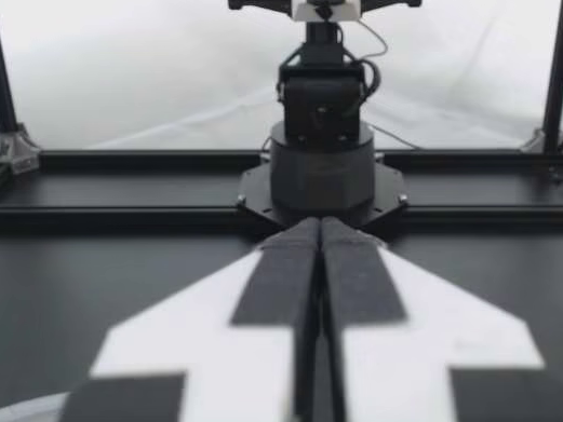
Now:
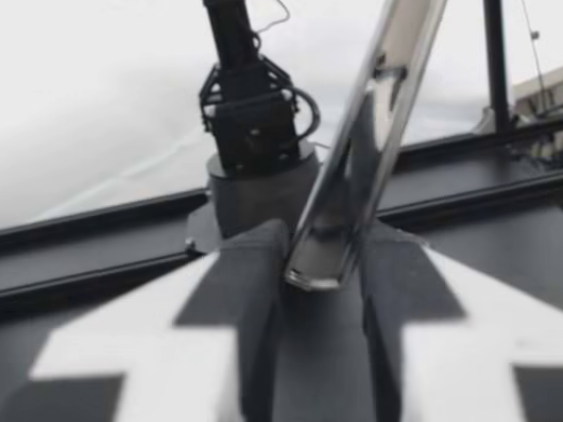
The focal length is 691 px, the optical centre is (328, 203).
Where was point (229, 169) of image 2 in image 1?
[291, 139]
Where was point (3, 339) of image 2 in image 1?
[59, 251]
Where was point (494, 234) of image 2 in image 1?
[522, 249]
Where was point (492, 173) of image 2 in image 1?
[531, 192]
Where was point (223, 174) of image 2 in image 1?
[284, 142]
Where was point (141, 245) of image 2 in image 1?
[193, 191]
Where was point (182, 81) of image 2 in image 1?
[256, 45]
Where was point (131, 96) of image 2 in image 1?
[206, 49]
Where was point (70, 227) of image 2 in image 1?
[130, 160]
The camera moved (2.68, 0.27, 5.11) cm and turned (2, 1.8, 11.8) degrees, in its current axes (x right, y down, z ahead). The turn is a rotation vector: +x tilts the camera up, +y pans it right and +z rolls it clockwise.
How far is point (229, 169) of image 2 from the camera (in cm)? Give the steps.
Match in image 1: (291, 139)
Lens distortion: small
With the camera's turn undone = (291, 139) rotated by (-2, -1.8, -11.8) degrees = (260, 174)
Disparity in x = 260 - 229 = 31 px
Pixels from centre = 260 - 328 = -68 px
Depth = (focal length * move right - pixels from centre * move ahead) / disparity = (691 * 2.68 - (-68) * 5.11) / 31 = (1851.88 - (-347.48)) / 31 = 2199.36 / 31 = 70.9 cm
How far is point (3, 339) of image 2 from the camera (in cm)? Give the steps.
Match in image 1: (59, 251)
Lens distortion: small
With the camera's turn undone = (59, 251) rotated by (-2, -1.8, -11.8) degrees = (51, 333)
Disparity in x = 51 - 3 = 48 px
Pixels from centre = 51 - 328 = -277 px
Depth = (focal length * move right - pixels from centre * move ahead) / disparity = (691 * 2.68 - (-277) * 5.11) / 48 = (1851.88 - (-1415.47)) / 48 = 3267.35 / 48 = 68.1 cm
